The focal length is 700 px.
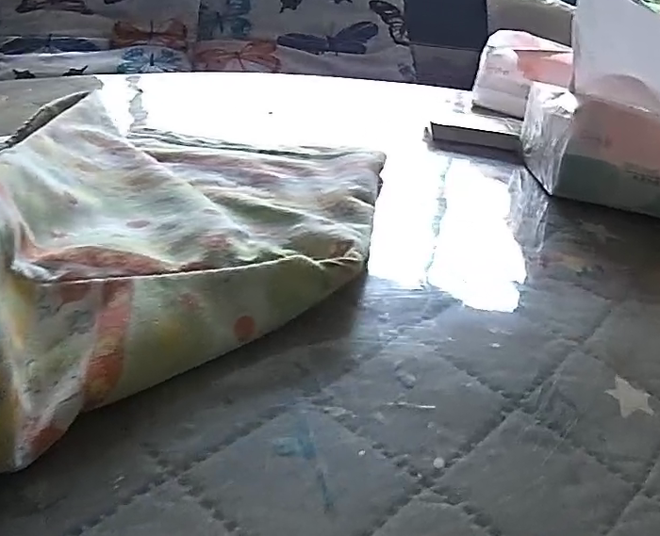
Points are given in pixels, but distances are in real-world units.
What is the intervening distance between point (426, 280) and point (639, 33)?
0.263m

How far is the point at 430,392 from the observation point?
9.13 inches

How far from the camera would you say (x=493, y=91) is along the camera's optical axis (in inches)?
22.60

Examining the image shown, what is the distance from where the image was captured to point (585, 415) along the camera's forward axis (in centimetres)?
23.2

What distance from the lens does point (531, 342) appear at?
0.269 m

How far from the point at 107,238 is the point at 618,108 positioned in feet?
1.017

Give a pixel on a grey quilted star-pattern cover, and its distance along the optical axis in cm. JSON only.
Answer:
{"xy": [539, 479], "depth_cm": 20.1}

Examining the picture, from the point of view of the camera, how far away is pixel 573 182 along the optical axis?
40.5cm

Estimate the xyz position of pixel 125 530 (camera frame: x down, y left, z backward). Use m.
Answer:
(0.067, 0.052, -0.165)

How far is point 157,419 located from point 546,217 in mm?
266

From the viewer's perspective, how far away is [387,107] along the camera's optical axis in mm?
548

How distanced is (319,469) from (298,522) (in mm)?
21

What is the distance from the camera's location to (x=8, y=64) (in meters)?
1.628

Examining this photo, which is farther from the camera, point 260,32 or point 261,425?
point 260,32

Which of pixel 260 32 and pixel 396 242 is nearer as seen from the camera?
pixel 396 242

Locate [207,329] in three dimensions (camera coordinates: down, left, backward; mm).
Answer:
(20, 40, -228)

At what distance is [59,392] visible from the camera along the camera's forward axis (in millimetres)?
193

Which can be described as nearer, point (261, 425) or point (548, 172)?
point (261, 425)
